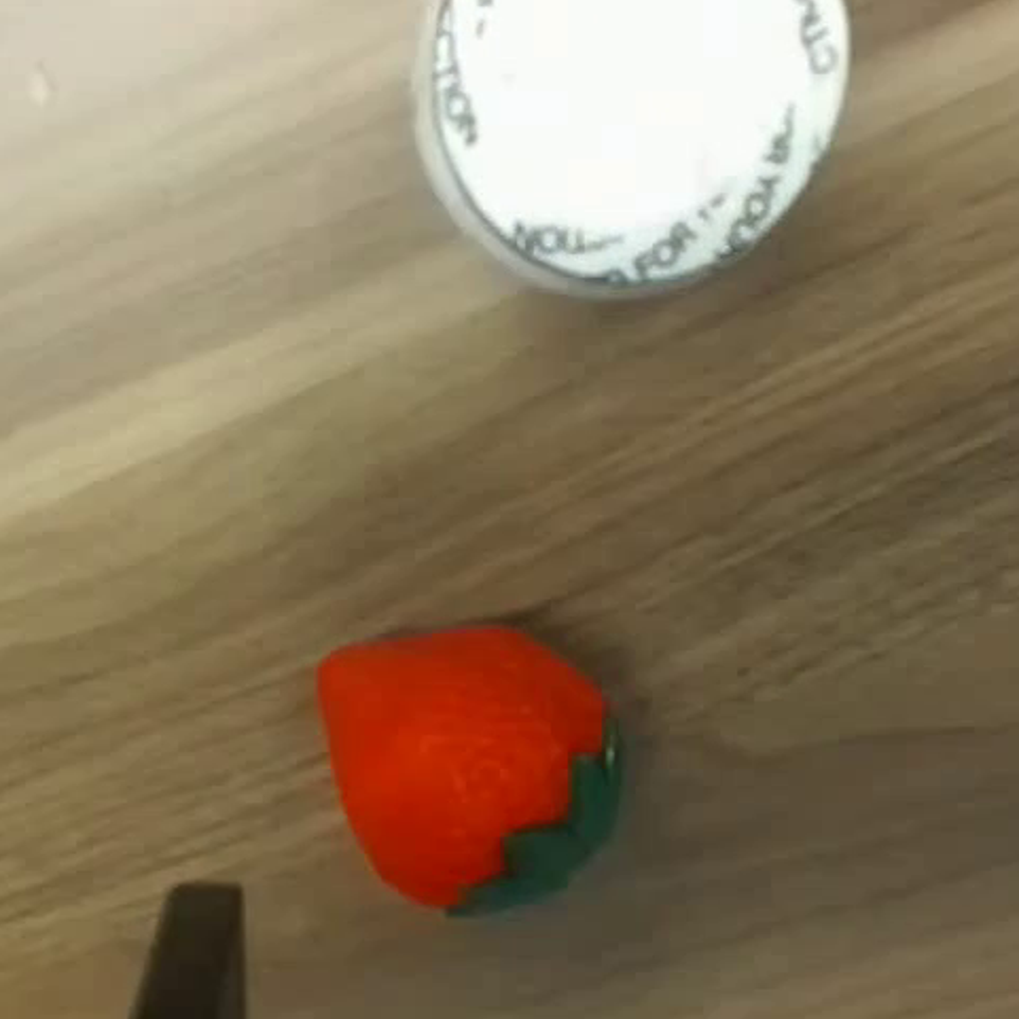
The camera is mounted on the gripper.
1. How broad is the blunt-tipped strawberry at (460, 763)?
4.2 centimetres.
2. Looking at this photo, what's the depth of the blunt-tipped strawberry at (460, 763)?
21.8 centimetres.
